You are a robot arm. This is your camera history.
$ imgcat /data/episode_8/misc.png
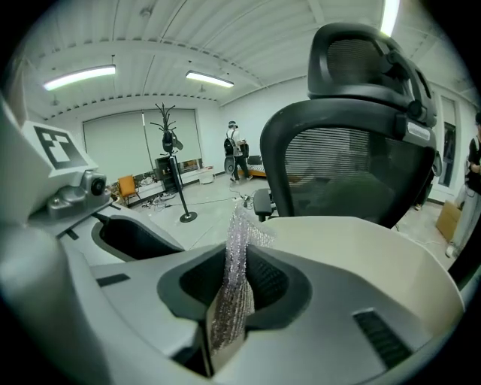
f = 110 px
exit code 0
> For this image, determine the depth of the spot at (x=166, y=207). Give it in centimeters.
225 centimetres
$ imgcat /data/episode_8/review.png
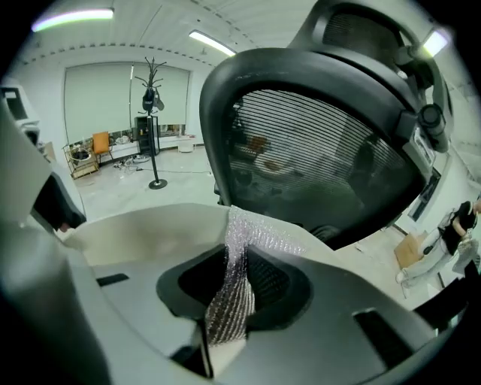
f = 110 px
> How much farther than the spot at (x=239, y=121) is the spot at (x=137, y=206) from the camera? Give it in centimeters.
106 centimetres
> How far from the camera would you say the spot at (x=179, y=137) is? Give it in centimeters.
306 centimetres
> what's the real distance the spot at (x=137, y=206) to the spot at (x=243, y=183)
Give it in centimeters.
169 centimetres
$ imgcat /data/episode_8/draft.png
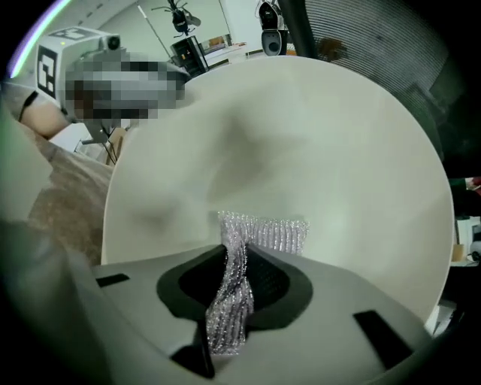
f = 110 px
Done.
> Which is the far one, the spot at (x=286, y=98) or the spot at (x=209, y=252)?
the spot at (x=286, y=98)
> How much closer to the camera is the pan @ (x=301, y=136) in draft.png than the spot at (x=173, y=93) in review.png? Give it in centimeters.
229 centimetres
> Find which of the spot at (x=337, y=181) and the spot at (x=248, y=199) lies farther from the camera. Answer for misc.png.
the spot at (x=248, y=199)
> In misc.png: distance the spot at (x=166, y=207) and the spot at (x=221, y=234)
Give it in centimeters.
163 centimetres
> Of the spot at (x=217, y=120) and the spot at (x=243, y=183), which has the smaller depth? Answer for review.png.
the spot at (x=217, y=120)
